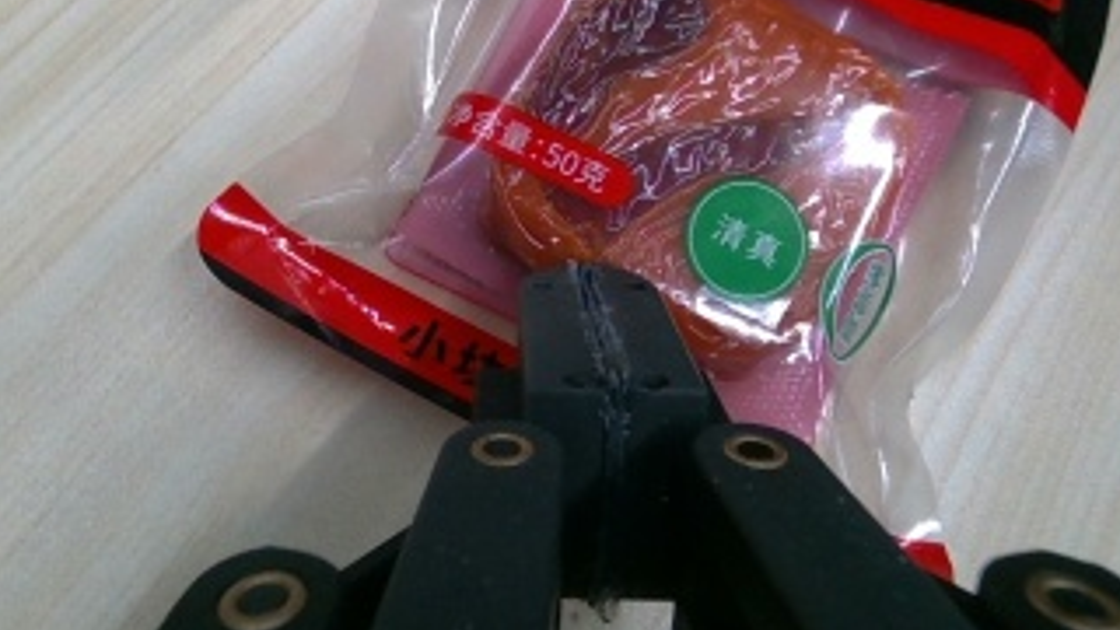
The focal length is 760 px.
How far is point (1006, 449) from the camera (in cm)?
12.7
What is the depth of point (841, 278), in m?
0.115
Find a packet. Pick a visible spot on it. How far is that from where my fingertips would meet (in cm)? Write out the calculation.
Where the fingertips would meet: at (579, 330), depth ≈ 11.4 cm
Packet: at (722, 78), depth ≈ 11.8 cm
Ahead = object depth − fingertip depth = 11.8 − 11.4 = 0.4 cm
Right of the fingertips ≈ 2.3 cm
Down from the fingertips ≈ -3.9 cm
Distance = √(ahead² + right² + down²) = √(0.4² + 2.3² + (-3.9)²) = 4.5 cm
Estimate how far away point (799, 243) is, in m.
0.115
